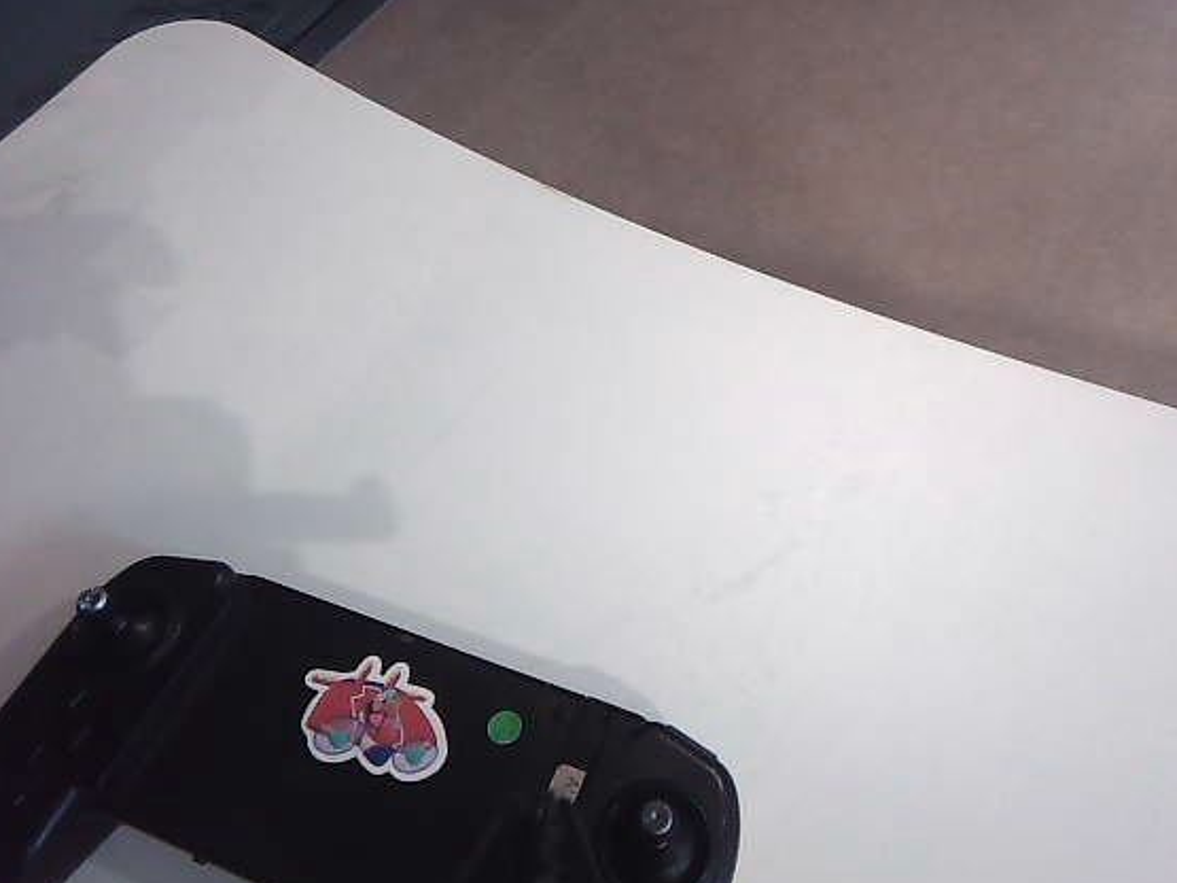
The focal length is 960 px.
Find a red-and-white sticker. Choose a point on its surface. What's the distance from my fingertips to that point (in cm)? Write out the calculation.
Where the fingertips would meet: at (543, 841), depth ≈ 9.6 cm
Red-and-white sticker: at (372, 720), depth ≈ 28.9 cm
Ahead = object depth - fingertip depth = 28.9 - 9.6 = 19.3 cm
Right of the fingertips ≈ -6.9 cm
Down from the fingertips ≈ 3.9 cm
Distance = √(ahead² + right² + down²) = √(19.3² + (-6.9)² + 3.9²) = 20.9 cm
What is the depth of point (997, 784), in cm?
29.2
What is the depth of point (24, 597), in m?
0.35
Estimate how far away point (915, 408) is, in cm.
35.6
